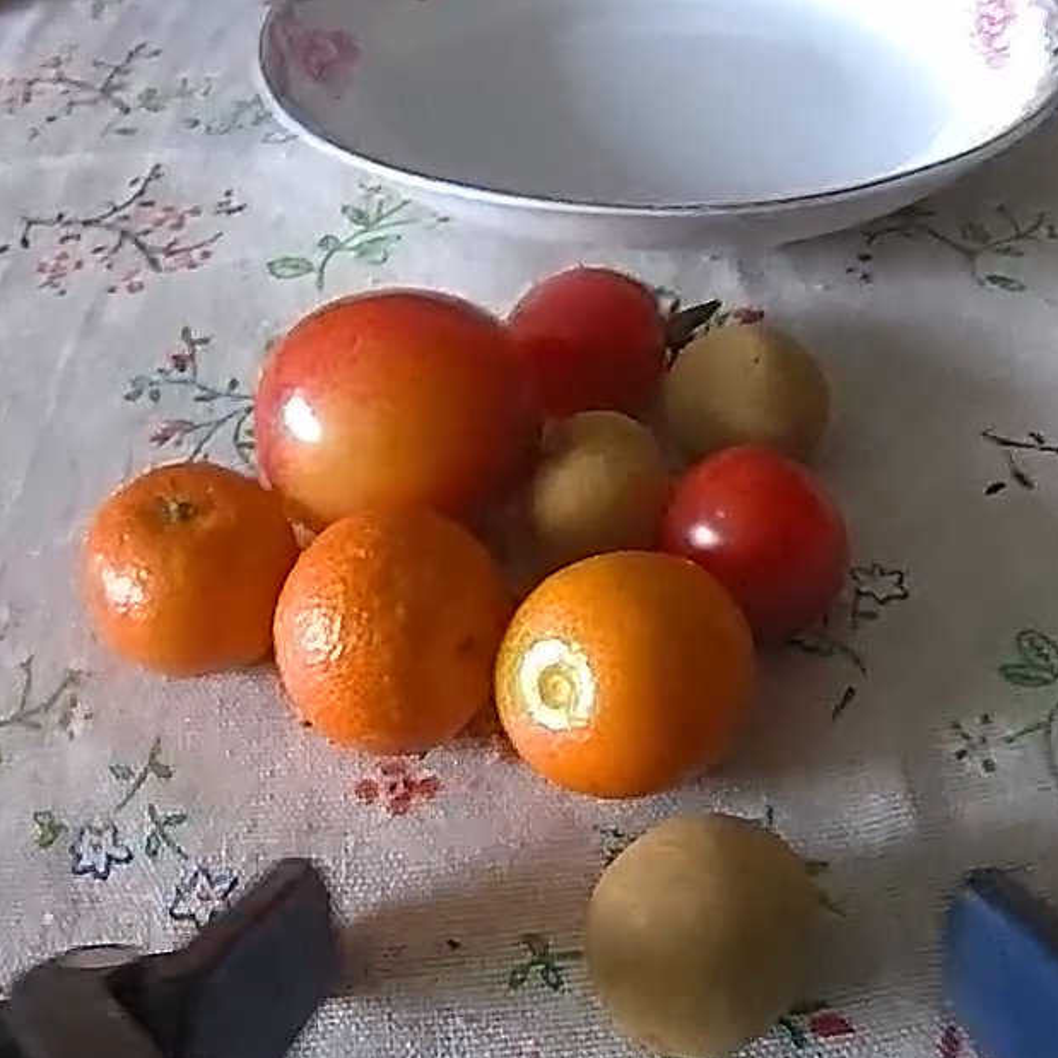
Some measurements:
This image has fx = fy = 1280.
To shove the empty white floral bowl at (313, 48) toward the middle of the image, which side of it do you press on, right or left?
Left
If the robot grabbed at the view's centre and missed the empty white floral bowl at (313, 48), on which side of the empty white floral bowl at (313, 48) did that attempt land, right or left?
Right
